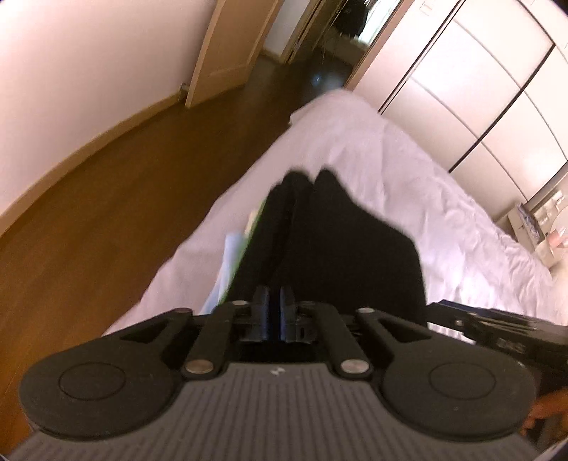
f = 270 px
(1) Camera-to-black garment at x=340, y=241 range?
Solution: around 0.241 meters
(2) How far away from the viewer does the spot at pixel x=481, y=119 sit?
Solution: around 1.454 meters
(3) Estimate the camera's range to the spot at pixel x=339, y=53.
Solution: around 3.447 meters
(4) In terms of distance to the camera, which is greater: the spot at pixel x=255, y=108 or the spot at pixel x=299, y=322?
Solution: the spot at pixel x=255, y=108
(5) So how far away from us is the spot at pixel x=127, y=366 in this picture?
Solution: around 0.054 meters
